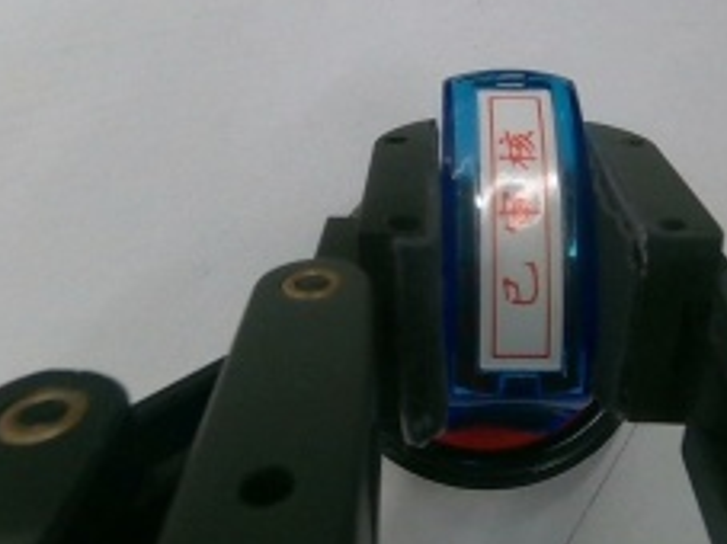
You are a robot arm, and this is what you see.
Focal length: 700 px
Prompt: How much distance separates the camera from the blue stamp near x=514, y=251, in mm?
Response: Depth: 98 mm.

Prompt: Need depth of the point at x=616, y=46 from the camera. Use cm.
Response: It's 16.7 cm away.

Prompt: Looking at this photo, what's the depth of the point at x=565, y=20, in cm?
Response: 17.0 cm or so.

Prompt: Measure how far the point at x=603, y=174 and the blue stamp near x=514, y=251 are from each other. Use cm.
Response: It's about 1.7 cm.

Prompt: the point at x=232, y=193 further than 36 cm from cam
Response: no

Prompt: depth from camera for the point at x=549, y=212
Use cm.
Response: Its depth is about 9.8 cm.

